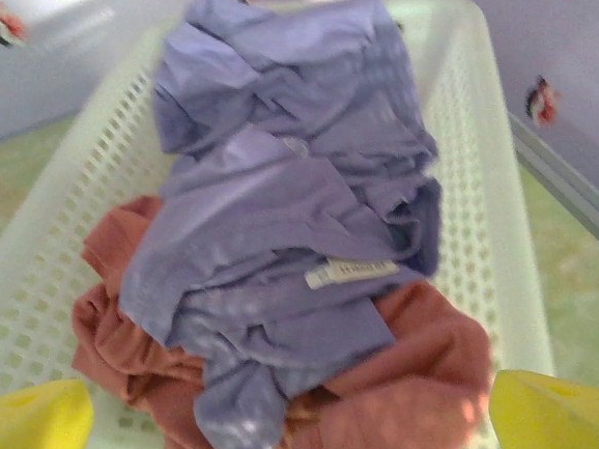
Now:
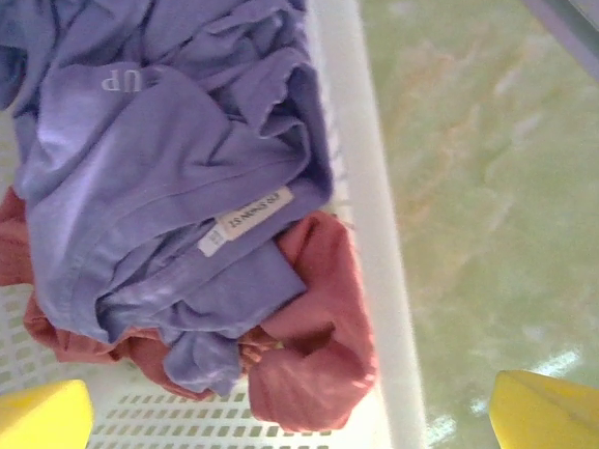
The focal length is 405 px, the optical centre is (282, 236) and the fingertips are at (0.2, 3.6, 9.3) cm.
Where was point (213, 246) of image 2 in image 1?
[319, 281]
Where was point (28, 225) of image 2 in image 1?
[163, 206]
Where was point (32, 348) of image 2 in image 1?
[54, 348]
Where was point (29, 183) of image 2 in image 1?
[191, 175]
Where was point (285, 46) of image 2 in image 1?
[414, 175]
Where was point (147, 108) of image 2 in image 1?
[307, 167]
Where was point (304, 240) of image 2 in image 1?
[401, 304]
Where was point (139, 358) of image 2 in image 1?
[156, 400]
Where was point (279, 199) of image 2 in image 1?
[385, 269]
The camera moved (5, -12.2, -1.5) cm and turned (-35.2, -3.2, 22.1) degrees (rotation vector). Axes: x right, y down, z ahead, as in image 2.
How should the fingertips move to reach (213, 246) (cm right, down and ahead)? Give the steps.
Same point in image 1: (319, 281)
Lens distortion: small
Corrected for the turn = (319, 281) rotated by (35.2, 3.2, -22.1) degrees = (312, -7)
Parallax in y = -7 - 246 = -253 px
Pixels from centre = -7 - 236 = -243 px
Depth = (focal length * move down - pixels from centre * move ahead) / parallax = (405 * (-12.2) - (-243) * (-1.5)) / (-253) = (-4941 - 364.5) / (-253) = -5305.5 / (-253) = 21.0 cm
Right of the camera = (x - centre x) * depth / focal length = (213 - 282) * 21.0 / 405 = -3.6 cm
Down from the camera = (y - centre y) * depth / focal length = (246 - 236) * 21.0 / 405 = 0.5 cm
Offset = (right, down, depth) - fingertips = (-3.6, 0.5, 21.0) - (0.2, 3.6, 9.3) = (-3.8, -3.1, 11.7) cm
Would closing now pinch that exact spot? no
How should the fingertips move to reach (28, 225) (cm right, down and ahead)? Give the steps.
Same point in image 1: (163, 206)
Lens distortion: small
Corrected for the turn = (163, 206) rotated by (35.2, 3.2, -22.1) degrees = (104, -23)
Parallax in y = -23 - 225 = -248 px
Pixels from centre = -23 - 236 = -259 px
Depth = (focal length * move down - pixels from centre * move ahead) / parallax = (405 * (-12.2) - (-259) * (-1.5)) / (-248) = (-4941 - 388.5) / (-248) = -5329.5 / (-248) = 21.5 cm
Right of the camera ≈ -13.7 cm
Down from the camera ≈ -0.6 cm
Offset = (right, down, depth) - fingertips = (-13.7, -0.6, 21.5) - (0.2, 3.6, 9.3) = (-13.9, -4.2, 12.2) cm
Would closing now pinch that exact spot? no
